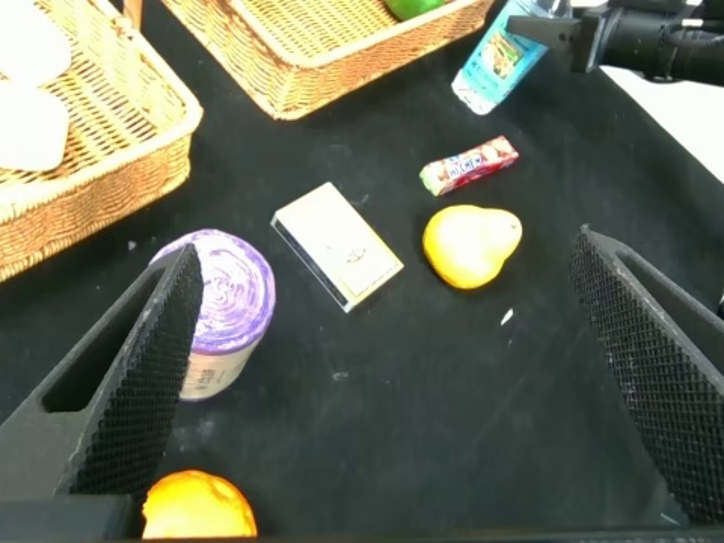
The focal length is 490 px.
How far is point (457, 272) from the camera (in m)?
0.41
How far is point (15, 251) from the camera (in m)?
0.29
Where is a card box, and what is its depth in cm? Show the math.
Location: (338, 246)
Opposite edges: (299, 198), (375, 290)
Size in the image = √((375 − 299)² + (290 − 198)²) = 119 px
Actual size ≈ 9.6 cm
Distance = focal length × actual size ÷ size in the image = 490 × 9.6 ÷ 119 = 39.5 cm
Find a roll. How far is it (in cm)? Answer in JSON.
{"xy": [220, 309], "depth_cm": 22.8}
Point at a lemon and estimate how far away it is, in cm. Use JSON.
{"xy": [469, 246], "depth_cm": 40.0}
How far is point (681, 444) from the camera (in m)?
0.09
